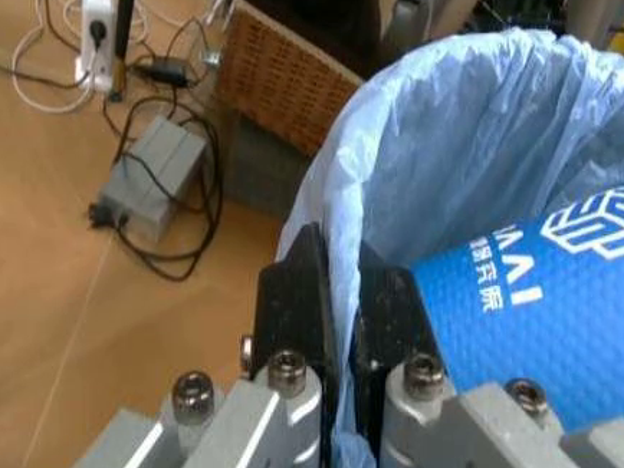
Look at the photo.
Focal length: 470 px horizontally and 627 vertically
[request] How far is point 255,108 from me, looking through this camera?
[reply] The depth is 99.6 cm.
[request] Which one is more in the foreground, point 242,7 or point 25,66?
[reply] That's point 242,7.
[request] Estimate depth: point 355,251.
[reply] Close to 10.8 cm.
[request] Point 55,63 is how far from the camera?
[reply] Estimated at 110.6 cm.
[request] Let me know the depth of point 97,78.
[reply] Roughly 108.2 cm.
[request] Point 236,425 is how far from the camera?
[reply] Looks like 7.4 cm.
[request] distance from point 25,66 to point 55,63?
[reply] It's about 6.7 cm.
